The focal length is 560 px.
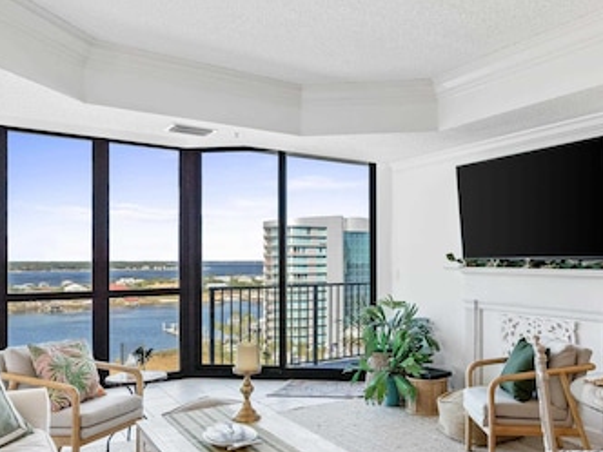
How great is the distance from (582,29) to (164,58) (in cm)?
286

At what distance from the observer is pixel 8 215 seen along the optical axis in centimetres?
535

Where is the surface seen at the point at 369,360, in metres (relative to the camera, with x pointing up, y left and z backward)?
(-1.22, -0.63, -4.96)

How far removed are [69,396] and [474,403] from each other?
248cm

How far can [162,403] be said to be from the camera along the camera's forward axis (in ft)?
17.0

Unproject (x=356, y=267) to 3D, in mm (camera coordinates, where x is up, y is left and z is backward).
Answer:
(-479, -651, -6281)

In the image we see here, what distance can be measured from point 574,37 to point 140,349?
4487 mm

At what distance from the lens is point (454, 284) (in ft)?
16.8

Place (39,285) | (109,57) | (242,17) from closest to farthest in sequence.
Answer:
(242,17), (109,57), (39,285)

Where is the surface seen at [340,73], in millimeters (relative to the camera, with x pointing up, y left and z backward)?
(1172, -327, -4380)

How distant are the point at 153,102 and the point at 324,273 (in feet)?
9.20

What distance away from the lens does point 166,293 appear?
598 cm

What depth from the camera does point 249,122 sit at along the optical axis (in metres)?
4.62

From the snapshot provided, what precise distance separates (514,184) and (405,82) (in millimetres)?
1206

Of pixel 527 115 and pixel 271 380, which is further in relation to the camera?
pixel 271 380

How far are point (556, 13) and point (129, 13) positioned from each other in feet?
8.14

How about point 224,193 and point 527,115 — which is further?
point 224,193

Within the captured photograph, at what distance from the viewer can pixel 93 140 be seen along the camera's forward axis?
5735mm

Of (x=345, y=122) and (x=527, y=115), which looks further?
(x=345, y=122)

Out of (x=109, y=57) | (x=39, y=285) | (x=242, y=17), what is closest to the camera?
(x=242, y=17)

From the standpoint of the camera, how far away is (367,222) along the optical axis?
619 centimetres

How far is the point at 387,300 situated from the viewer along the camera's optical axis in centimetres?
544

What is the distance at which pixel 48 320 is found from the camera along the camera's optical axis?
5481mm
